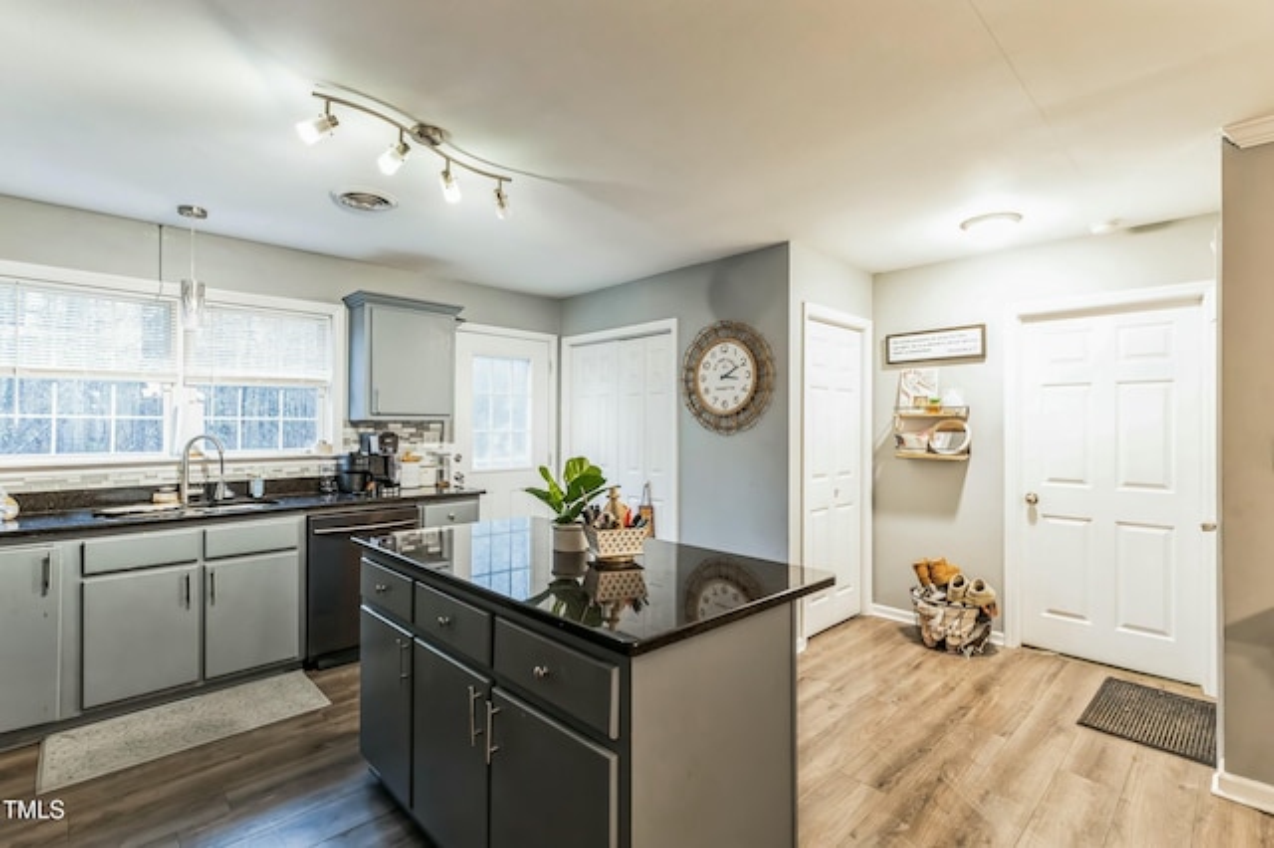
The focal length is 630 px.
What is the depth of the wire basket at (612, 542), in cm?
205.5
